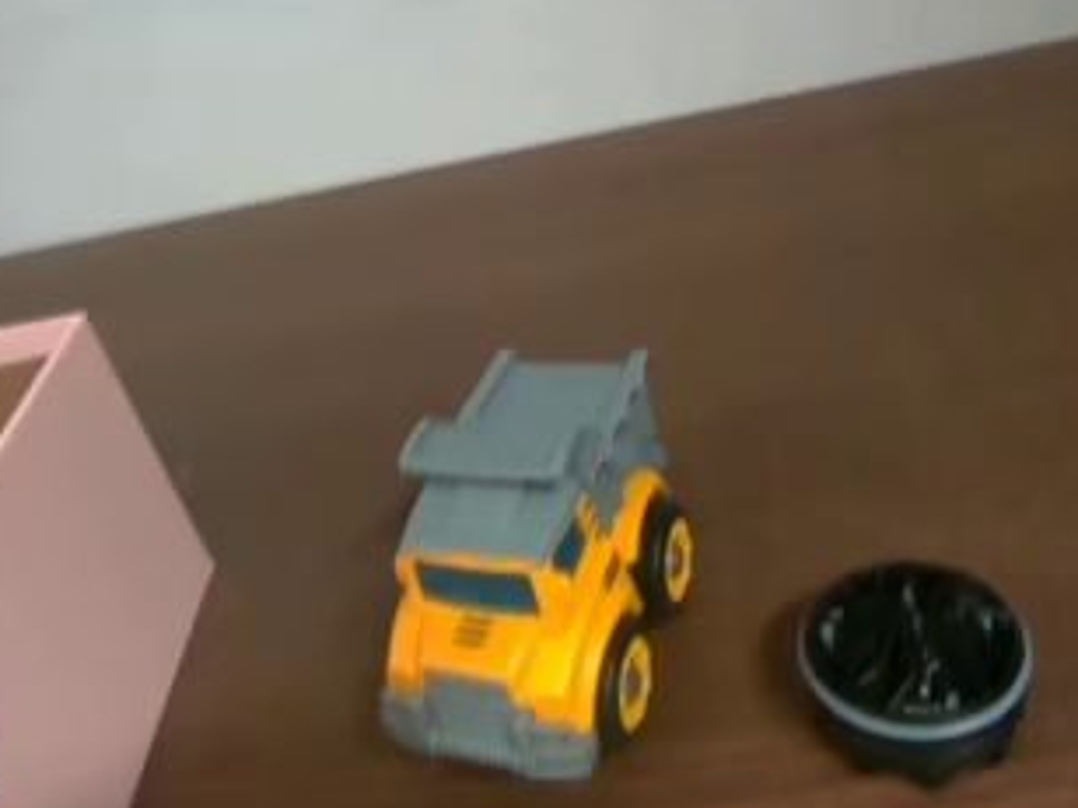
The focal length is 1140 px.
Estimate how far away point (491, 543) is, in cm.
26.6
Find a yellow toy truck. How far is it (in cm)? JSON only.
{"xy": [547, 536], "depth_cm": 26.5}
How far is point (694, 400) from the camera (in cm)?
39.6
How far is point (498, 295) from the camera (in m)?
0.490
